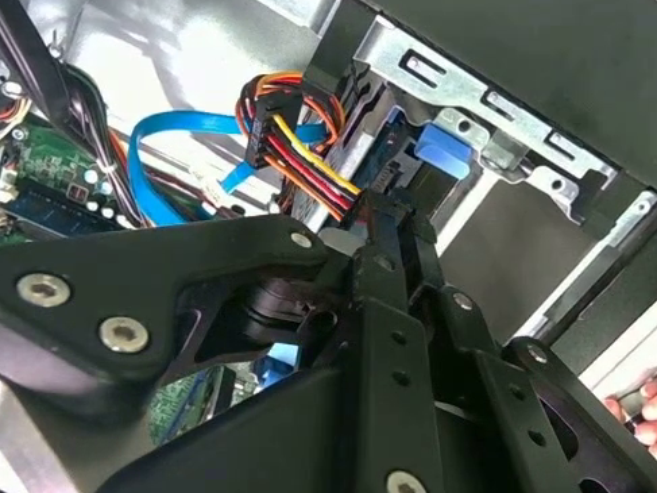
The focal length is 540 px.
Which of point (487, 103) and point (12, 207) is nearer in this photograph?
point (487, 103)

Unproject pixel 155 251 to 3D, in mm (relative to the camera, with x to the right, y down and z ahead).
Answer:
(-29, 1, 91)

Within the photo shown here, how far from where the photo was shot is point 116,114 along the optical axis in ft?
1.041

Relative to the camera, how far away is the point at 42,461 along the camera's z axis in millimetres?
69

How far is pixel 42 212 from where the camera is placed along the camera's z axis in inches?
12.12

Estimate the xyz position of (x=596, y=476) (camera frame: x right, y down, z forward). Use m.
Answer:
(0.051, 0.044, 0.098)

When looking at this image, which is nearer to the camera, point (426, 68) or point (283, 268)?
point (283, 268)

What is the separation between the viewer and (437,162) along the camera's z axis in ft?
0.518

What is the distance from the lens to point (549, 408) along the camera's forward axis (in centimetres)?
11.0

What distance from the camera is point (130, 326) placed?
7.5 cm

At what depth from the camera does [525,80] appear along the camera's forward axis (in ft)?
0.440

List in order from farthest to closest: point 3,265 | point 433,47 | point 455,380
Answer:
point 433,47, point 455,380, point 3,265

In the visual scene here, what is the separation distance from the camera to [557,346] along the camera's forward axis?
17.4 centimetres

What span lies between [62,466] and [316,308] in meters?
0.059

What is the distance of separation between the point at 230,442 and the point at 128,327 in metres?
0.021

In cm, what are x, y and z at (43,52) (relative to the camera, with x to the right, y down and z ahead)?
(-9.6, -6.6, 18.5)

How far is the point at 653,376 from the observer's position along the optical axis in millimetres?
412

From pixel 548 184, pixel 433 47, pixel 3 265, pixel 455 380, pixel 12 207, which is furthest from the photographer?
pixel 12 207

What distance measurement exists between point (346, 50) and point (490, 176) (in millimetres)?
62

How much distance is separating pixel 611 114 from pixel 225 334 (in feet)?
0.370

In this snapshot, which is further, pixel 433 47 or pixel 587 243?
pixel 587 243
